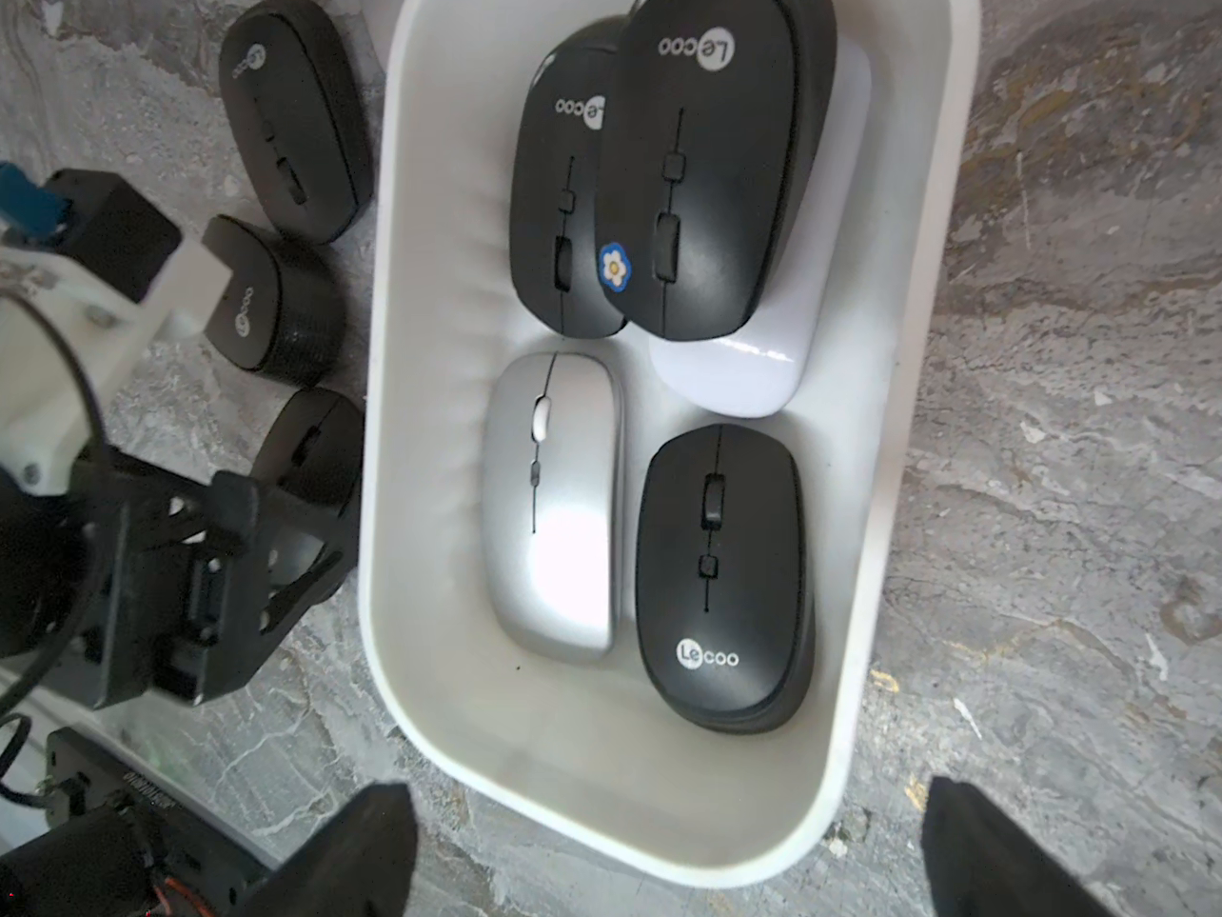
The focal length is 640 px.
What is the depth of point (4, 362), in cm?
18.7
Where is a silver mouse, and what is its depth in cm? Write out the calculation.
Location: (551, 501)
Edges: (544, 645), (554, 354)
Span in the image = √((554 − 544)² + (645 − 354)²) = 291 px
True span ≈ 10.4 cm
Depth = focal length × true span ÷ span in the image = 640 × 10.4 ÷ 291 = 22.9 cm
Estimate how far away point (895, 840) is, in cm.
21.8
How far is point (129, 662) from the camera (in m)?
0.19
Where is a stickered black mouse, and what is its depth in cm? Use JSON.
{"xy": [717, 148], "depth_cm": 16.4}
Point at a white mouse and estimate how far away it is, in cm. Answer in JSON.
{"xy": [785, 363], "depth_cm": 20.0}
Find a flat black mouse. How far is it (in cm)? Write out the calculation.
Location: (721, 584)
Edges: (635, 585), (806, 574)
Span in the image = √((806 − 635)² + (585 − 574)²) = 171 px
True span ≈ 5.6 cm
Depth = focal length × true span ÷ span in the image = 640 × 5.6 ÷ 171 = 21.0 cm
